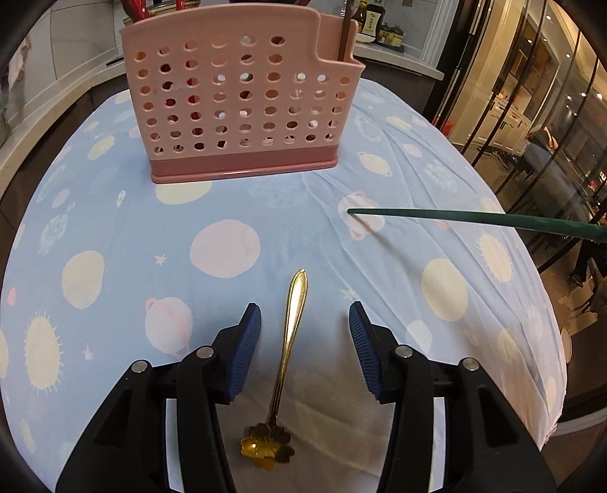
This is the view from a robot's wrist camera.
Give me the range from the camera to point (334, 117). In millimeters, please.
176 millimeters
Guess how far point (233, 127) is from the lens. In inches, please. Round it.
6 inches
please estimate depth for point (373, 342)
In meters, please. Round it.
0.09 meters
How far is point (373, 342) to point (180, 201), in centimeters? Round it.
17 centimeters
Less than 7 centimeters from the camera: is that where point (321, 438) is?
Nope
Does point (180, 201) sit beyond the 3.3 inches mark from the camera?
Yep
